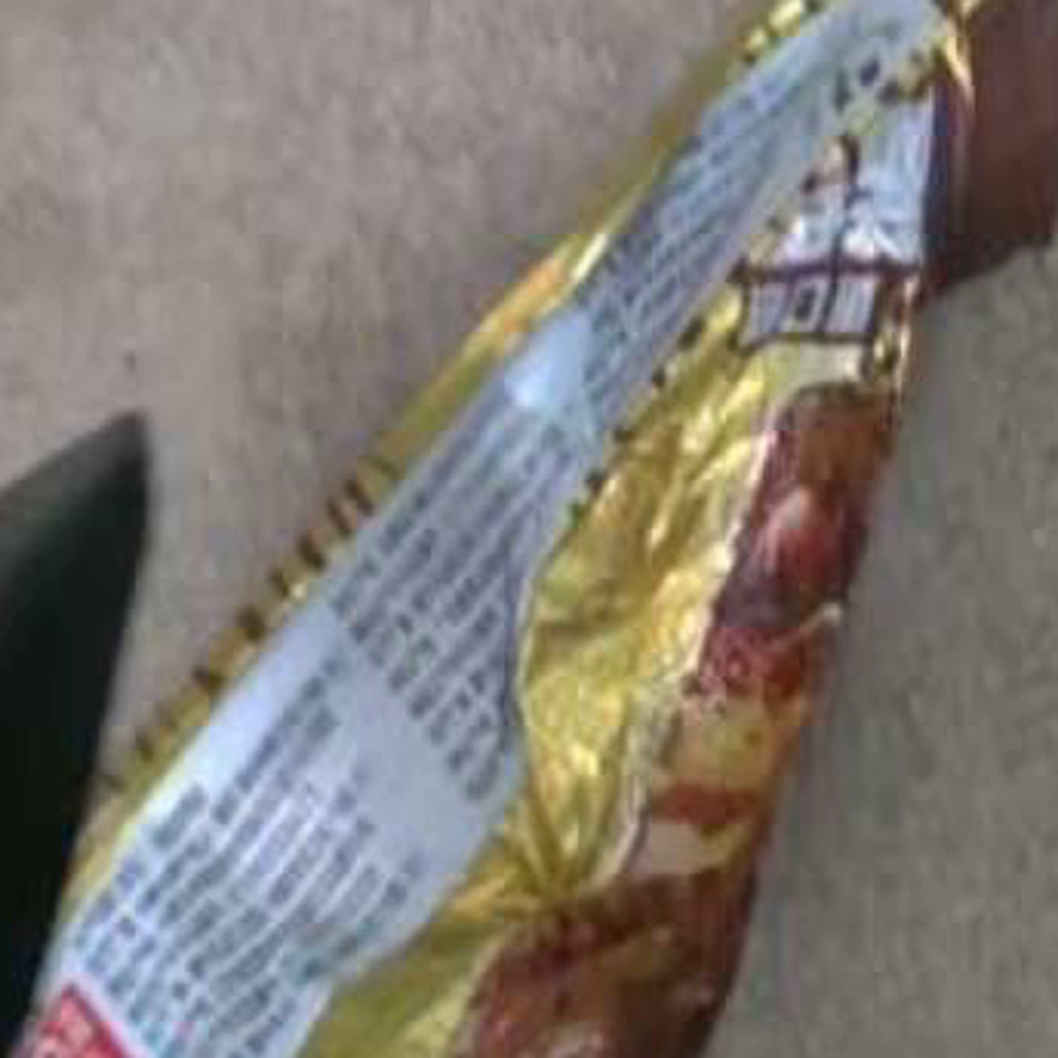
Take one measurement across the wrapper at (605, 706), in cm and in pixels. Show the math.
Real size ≈ 6.5 cm
Endpoints: (287, 556), (779, 789)
Apparent size = √((779 - 287)² + (789 - 556)²) = 544 px
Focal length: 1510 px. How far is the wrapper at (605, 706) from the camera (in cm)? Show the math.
Distance from the camera = focal length × real size / apparent size = 1510 × 6.5 / 544 = 18.0 cm
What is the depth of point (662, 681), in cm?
18.5
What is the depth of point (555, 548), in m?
0.188
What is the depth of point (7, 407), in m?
0.215
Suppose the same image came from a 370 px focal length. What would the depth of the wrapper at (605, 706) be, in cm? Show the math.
Distance from the camera = focal length × real size / apparent size = 370 × 6.5 / 544 = 4.4 cm
